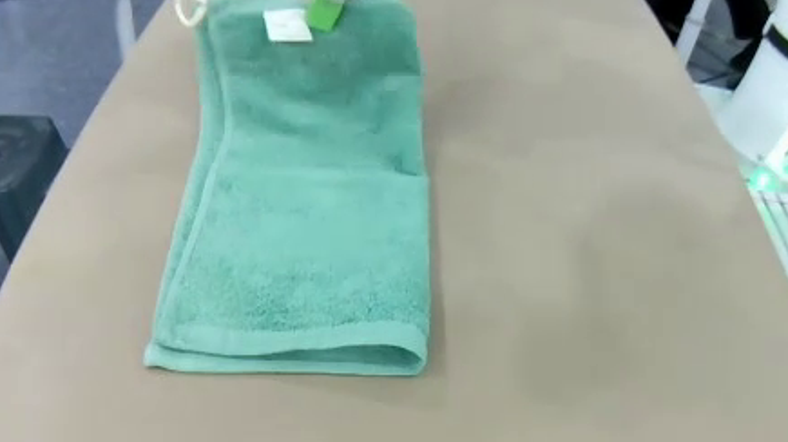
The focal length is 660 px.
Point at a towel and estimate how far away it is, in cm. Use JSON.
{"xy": [297, 261], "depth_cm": 43.4}
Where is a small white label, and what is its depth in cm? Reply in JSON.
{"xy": [285, 26], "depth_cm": 43.8}
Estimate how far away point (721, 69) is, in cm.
215.5
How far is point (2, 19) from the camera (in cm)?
229.9
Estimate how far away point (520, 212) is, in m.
0.490
